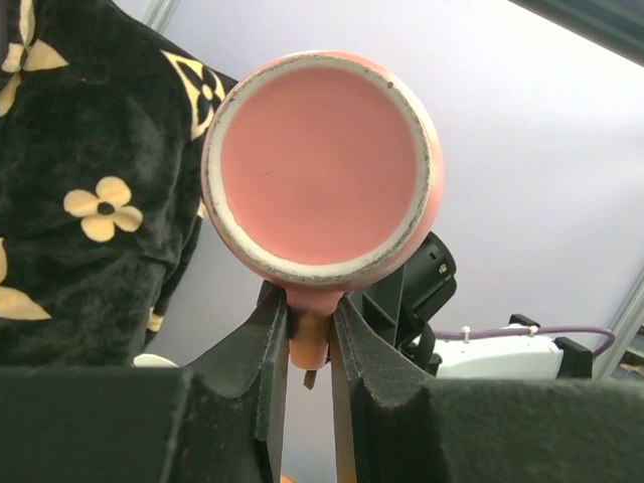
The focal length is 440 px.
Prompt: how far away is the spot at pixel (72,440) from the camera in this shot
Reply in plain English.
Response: The z-distance from the camera to the spot at pixel (72,440) is 30 mm.

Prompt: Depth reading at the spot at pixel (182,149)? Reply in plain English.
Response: The spot at pixel (182,149) appears at a camera distance of 677 mm.

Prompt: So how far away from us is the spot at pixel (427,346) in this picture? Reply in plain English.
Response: The camera's distance to the spot at pixel (427,346) comes out to 375 mm.

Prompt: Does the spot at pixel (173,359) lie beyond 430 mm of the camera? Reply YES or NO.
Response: YES

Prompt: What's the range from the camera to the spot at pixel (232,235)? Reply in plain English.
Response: Seen from the camera, the spot at pixel (232,235) lies at a depth of 109 mm.

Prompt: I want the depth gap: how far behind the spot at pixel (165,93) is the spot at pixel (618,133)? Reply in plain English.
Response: The spot at pixel (618,133) is farther from the camera than the spot at pixel (165,93) by 165 mm.

